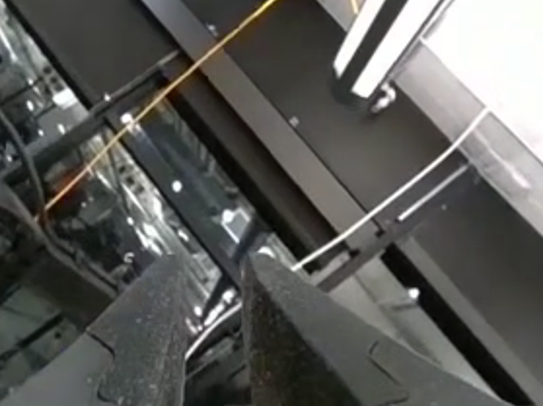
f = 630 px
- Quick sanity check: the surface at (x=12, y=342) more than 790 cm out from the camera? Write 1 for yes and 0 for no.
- 0
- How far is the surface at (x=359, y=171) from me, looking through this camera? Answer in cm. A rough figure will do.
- Approx. 347 cm.
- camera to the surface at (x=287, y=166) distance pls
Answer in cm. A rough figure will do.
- Approx. 339 cm.
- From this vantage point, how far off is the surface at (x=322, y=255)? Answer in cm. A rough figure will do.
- Approx. 353 cm.
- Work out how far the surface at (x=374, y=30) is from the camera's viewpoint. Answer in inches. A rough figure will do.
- Approx. 92 in.
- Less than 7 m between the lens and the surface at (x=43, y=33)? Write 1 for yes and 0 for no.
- 1
